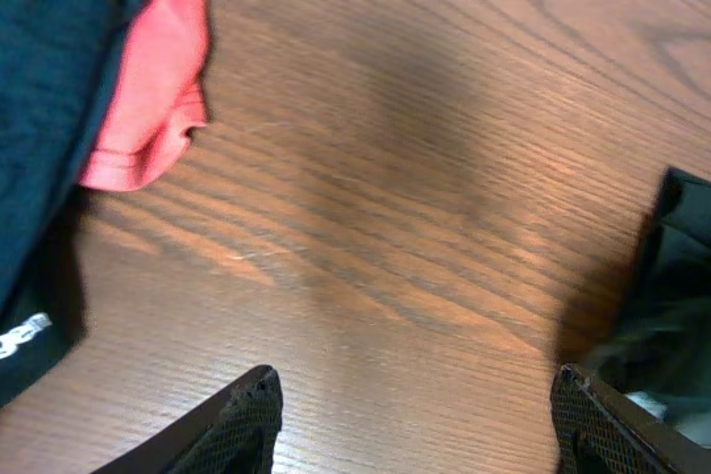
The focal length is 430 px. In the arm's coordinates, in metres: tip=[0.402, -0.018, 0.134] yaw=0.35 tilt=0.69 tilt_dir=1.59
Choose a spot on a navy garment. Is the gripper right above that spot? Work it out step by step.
Navy garment: at (61, 37)
Where the gripper would land: (348, 348)
Error right in the picture ~ -0.129 m
Error up in the picture ~ 0.129 m
Picture right, in the arm's axes = (cos(yaw), sin(yaw)) = (cos(0.35), sin(0.35)) = (0.939, 0.343)
Picture up, in the arm's axes = (-sin(yaw), cos(yaw)) = (-0.343, 0.939)
Move = error right * picture right + error up * picture up = -0.129 * (0.939, 0.343) + 0.129 * (-0.343, 0.939) = (-0.165, 0.077) m
New position = tip + move = (0.402, -0.018) + (-0.165, 0.077) = (0.237, 0.059) m
Length of the move = sqrt((-0.165)**2 + 0.077**2) = 0.182 m
Lined up (within 0.02 m)? 0.182 >= 0.02, so no
